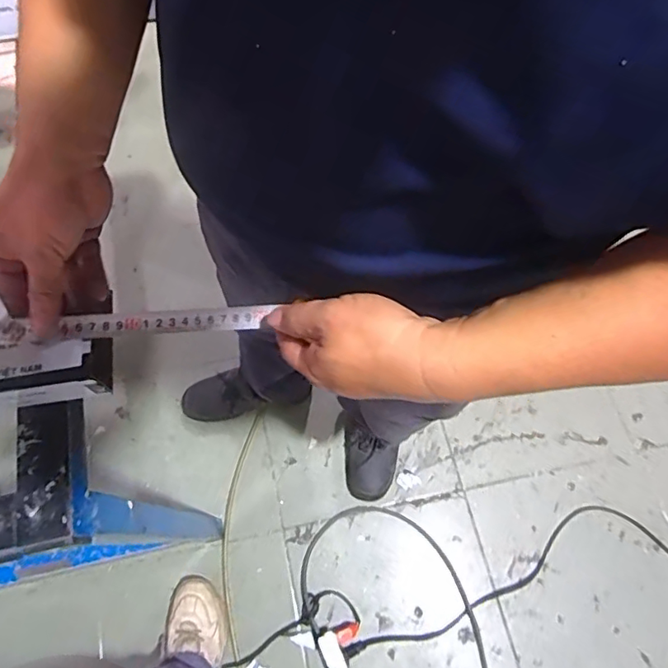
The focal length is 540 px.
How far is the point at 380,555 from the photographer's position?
119.8 centimetres

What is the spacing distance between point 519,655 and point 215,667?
601mm

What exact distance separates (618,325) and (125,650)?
1.178 metres

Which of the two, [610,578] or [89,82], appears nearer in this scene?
[89,82]

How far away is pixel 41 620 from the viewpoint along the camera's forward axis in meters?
1.160

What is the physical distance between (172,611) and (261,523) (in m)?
0.240

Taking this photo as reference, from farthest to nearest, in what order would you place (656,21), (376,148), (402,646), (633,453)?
(633,453) > (402,646) > (376,148) > (656,21)

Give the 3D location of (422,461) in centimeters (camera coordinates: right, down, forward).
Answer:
(19.7, 28.6, 126.5)

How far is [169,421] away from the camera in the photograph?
4.167 ft

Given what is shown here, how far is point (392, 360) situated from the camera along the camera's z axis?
32.8 cm

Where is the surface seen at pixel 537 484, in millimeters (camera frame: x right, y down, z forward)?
(448, 331, 1262)

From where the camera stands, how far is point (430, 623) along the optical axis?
1.158 m

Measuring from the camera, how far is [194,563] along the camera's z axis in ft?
3.830

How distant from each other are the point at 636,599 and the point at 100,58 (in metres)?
1.363

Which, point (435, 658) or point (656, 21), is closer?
point (656, 21)

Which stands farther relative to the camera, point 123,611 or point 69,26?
point 123,611

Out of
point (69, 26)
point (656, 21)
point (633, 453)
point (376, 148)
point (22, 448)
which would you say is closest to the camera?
point (656, 21)

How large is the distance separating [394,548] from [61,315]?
0.999 meters

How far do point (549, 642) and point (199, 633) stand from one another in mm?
692

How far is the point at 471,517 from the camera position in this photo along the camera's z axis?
1.229m

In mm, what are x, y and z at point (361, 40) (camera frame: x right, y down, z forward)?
(11, -114, 203)

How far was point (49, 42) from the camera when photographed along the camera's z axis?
31.5 centimetres

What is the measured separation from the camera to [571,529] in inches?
48.58
